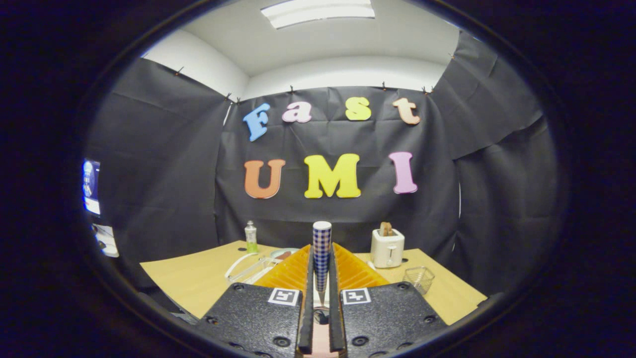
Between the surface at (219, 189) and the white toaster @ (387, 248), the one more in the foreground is the white toaster @ (387, 248).
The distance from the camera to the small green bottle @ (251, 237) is 71.0 centimeters.
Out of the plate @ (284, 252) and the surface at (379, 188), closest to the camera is the plate @ (284, 252).
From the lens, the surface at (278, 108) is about 110.7 centimeters away.
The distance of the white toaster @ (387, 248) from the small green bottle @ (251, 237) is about 64.4 centimeters.
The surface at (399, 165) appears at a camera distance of 93.0 centimeters.
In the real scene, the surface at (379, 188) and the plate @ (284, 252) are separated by 67.8 centimeters, point to point.
